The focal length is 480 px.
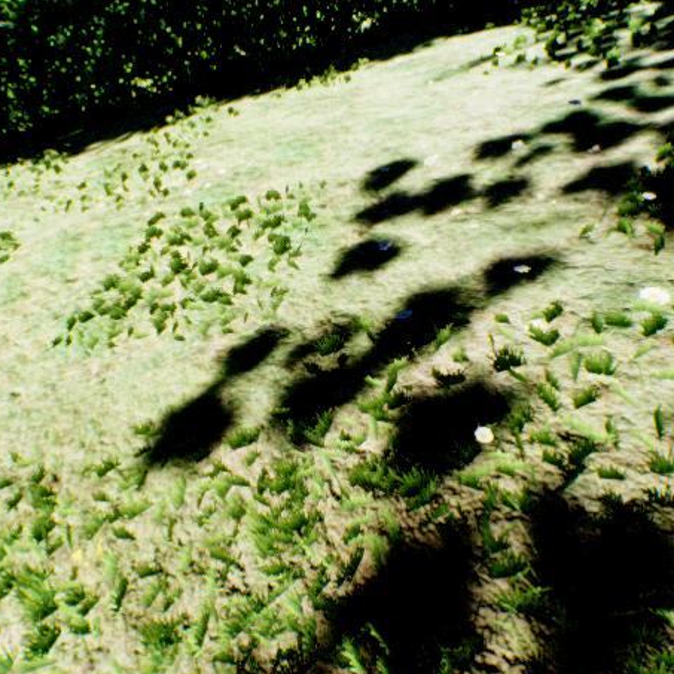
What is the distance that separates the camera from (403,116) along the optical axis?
4132 millimetres

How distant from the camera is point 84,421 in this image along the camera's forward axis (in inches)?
90.8

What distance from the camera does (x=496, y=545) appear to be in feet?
4.39

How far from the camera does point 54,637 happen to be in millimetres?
1520

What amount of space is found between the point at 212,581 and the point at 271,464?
40 cm

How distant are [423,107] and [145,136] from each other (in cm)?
413

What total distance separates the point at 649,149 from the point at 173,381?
2.87 m

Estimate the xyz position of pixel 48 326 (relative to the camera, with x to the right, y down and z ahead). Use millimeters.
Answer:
(-1933, -72, 3101)

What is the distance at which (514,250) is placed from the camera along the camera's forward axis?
2.31 metres

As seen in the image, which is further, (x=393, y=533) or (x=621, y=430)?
(x=621, y=430)

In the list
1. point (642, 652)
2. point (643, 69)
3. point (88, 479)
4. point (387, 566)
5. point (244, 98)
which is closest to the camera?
point (642, 652)

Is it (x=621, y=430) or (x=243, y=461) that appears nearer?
(x=621, y=430)

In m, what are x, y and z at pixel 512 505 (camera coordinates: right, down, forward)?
(0.50, 0.47, 1.41)

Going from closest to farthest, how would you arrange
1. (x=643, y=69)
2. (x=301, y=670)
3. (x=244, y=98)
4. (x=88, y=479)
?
(x=301, y=670), (x=88, y=479), (x=643, y=69), (x=244, y=98)

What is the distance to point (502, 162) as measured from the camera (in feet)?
9.86

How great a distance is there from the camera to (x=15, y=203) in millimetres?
5827

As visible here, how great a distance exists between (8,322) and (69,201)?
2.45m

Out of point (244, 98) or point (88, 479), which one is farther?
point (244, 98)

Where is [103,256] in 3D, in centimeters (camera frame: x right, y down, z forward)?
(-185, -64, 365)

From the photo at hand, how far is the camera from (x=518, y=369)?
70.0 inches

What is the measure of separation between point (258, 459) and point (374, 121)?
137 inches

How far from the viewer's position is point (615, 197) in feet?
7.85

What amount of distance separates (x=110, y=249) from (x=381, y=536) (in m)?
3.24
